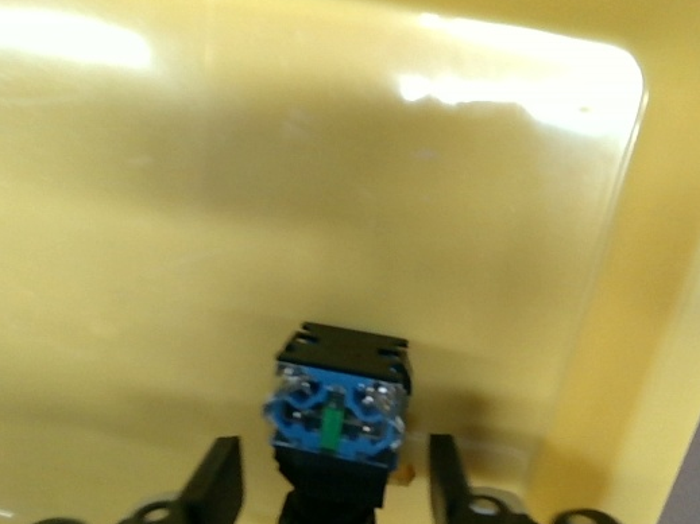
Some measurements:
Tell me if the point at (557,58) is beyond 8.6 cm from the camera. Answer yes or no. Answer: yes
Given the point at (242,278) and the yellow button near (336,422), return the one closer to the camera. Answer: yellow button near (336,422)
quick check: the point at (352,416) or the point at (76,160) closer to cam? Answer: point at (352,416)
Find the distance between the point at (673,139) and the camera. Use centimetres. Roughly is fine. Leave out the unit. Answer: 12
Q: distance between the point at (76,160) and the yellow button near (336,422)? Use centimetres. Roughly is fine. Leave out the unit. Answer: 11
